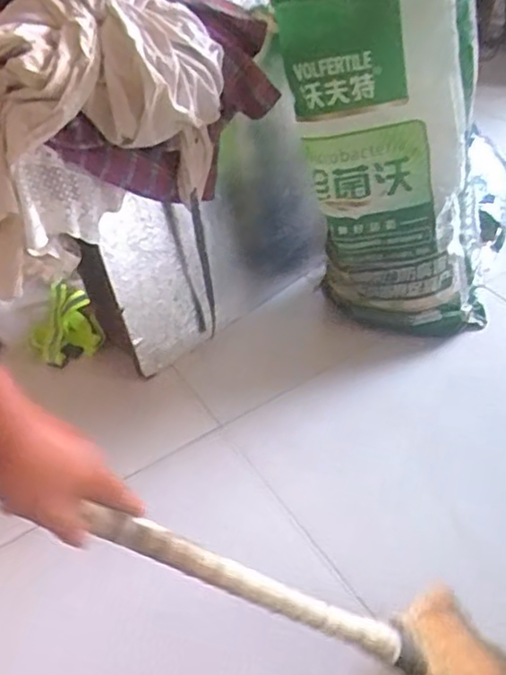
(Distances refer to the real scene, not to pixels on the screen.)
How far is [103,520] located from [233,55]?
3.126ft

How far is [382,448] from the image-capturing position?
144.5 cm

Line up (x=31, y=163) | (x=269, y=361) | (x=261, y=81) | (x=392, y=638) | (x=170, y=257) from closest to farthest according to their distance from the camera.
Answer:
(x=392, y=638) → (x=31, y=163) → (x=261, y=81) → (x=170, y=257) → (x=269, y=361)

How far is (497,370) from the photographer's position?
1478 mm

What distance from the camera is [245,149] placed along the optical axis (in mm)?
1445

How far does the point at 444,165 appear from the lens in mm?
1284

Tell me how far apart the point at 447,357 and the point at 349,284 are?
0.281 m

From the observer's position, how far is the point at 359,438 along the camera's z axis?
146.2 cm

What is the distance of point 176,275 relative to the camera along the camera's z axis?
144.9 cm

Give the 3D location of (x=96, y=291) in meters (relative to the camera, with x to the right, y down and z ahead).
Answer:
(-0.362, -0.107, 1.536)

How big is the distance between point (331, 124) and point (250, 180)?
0.977ft

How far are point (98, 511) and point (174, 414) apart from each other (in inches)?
35.54

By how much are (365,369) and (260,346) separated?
26.3 centimetres

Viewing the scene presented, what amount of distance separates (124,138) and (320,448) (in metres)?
0.783

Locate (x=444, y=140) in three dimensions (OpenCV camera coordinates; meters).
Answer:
(0.374, -0.384, 1.271)

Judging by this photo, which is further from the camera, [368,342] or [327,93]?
[368,342]

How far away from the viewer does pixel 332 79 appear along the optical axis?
123.0 centimetres

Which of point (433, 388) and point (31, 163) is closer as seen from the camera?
point (31, 163)

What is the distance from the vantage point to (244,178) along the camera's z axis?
5.007 feet

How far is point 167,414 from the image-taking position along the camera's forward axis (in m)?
1.445

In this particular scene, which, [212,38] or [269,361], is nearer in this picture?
[212,38]

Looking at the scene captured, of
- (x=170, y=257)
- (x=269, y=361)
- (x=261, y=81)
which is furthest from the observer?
(x=269, y=361)

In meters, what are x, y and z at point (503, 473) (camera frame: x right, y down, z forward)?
(0.527, 0.285, 1.380)
